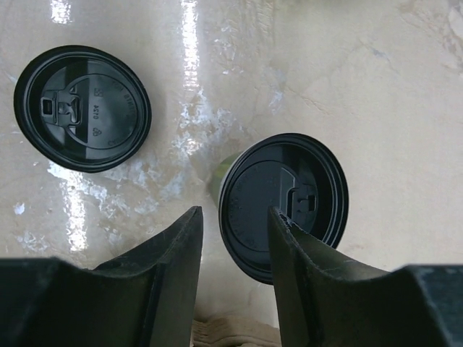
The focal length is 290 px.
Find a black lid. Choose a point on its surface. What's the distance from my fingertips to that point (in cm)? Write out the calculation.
Where the fingertips would meet: pixel (234, 212), depth ~ 14.9 cm
Black lid: pixel (82, 108), depth ~ 21.9 cm
Ahead = object depth - fingertip depth = 21.9 - 14.9 = 7.0 cm
Right of the fingertips ~ -11.9 cm
Down from the fingertips ~ -7.2 cm
Total distance = sqrt(ahead**2 + right**2 + down**2) = sqrt(7.0**2 + (-11.9)**2 + (-7.2)**2) = 15.6 cm
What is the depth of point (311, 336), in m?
0.068
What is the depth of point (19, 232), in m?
0.242
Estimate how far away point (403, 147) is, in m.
0.335
